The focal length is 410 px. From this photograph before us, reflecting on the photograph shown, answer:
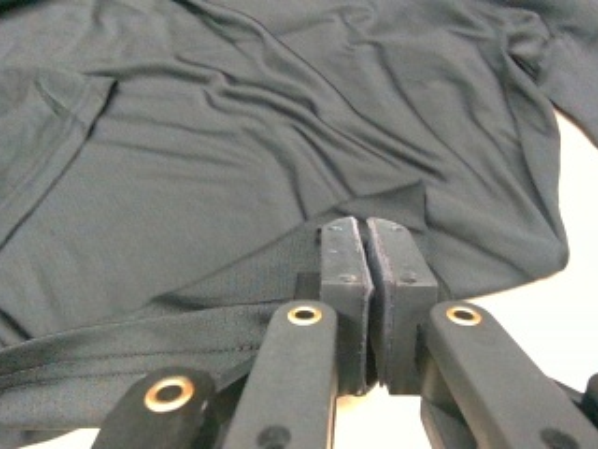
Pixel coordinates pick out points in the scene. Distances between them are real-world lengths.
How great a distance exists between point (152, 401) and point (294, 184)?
0.545 feet

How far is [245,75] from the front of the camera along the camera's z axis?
26.2 cm

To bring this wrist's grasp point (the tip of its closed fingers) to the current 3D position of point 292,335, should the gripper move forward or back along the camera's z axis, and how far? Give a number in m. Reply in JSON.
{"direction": "back", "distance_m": 0.041}

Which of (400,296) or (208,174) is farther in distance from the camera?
(208,174)

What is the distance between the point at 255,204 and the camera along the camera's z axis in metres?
0.211

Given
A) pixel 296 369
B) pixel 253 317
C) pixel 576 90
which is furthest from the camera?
pixel 576 90

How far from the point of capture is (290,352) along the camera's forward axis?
66 millimetres

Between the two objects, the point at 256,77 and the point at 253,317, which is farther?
the point at 256,77

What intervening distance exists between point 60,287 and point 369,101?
7.52 inches

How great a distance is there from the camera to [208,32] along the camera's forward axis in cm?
28.9

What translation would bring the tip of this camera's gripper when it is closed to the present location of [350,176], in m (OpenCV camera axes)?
(0.011, -0.032, 0.106)

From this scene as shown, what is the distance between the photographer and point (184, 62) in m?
0.273

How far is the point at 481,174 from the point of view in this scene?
0.211m

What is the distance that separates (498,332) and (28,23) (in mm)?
376

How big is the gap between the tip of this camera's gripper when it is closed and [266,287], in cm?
8.4

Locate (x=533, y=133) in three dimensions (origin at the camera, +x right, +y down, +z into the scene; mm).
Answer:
(134, -52, 222)

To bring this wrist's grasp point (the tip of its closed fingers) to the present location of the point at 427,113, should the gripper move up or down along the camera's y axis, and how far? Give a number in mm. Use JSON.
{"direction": "up", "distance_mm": 73}

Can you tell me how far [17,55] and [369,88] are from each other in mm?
242

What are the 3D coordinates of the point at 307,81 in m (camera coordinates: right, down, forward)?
(0.006, -0.090, 0.254)

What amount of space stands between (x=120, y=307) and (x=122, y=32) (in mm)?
211

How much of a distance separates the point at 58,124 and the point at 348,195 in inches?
7.03

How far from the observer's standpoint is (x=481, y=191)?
0.206m

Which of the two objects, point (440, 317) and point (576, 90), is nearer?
point (440, 317)

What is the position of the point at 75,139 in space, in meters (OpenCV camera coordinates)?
(-0.129, -0.049, 0.243)

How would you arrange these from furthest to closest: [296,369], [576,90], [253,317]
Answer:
[576,90], [253,317], [296,369]

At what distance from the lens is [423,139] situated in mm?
227

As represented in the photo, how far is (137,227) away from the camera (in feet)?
0.684
